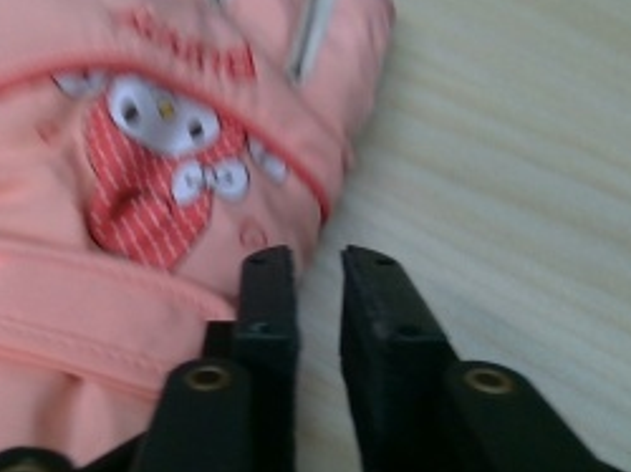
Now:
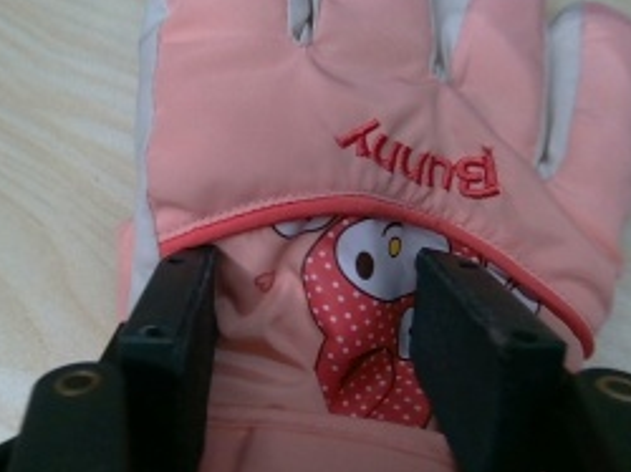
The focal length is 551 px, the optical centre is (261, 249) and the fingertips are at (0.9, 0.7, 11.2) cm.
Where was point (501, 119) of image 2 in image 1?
[261, 38]
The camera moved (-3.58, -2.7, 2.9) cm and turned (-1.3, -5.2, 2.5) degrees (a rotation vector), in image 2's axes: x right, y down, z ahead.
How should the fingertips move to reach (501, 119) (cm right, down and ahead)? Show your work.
Same point in image 1: (261, 38)
Lens distortion: small
With the camera's turn undone = (261, 38) rotated by (1.3, 5.2, -2.5) degrees = (302, 22)
Parallax in x = 302 - 501 = -199 px
Pixels from centre = 302 - 261 = 41 px
Depth = (focal length * move right - pixels from centre * move ahead) / parallax = (551 * (-3.58) - 41 * 2.9) / (-199) = (-1972.58 - 118.9) / (-199) = -2091.48 / (-199) = 10.5 cm
Right of the camera = (x - centre x) * depth / focal length = (501 - 261) * 10.5 / 551 = 4.6 cm
Down from the camera = (y - centre y) * depth / focal length = (119 - 249) * 10.5 / 551 = -2.5 cm
From the fingertips = (right, down, depth) - fingertips = (4.6, -2.5, 10.5) - (0.9, 0.7, 11.2) = (3.7, -3.2, -0.7) cm
Would the fingertips close on that exact spot? no
